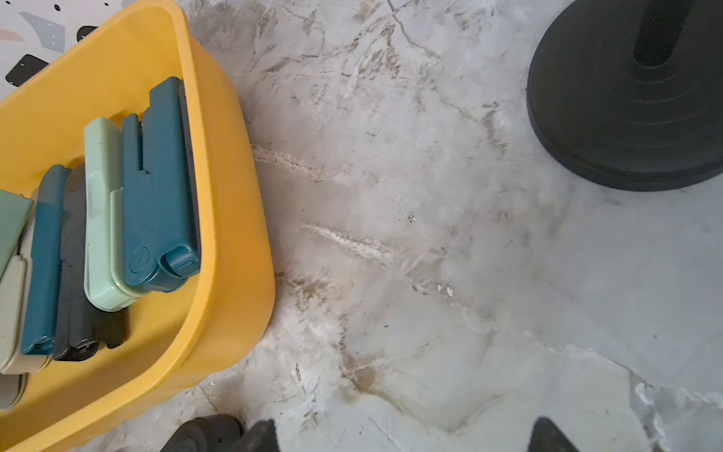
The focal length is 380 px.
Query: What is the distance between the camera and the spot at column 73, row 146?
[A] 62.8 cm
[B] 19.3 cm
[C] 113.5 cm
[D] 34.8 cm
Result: D
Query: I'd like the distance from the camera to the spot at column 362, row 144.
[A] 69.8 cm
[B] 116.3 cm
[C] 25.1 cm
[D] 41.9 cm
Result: C
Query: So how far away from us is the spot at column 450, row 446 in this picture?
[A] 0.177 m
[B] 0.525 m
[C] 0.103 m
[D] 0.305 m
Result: A
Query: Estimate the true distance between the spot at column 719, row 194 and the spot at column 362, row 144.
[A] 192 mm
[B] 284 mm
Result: A
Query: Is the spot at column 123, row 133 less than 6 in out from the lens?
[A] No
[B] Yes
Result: A
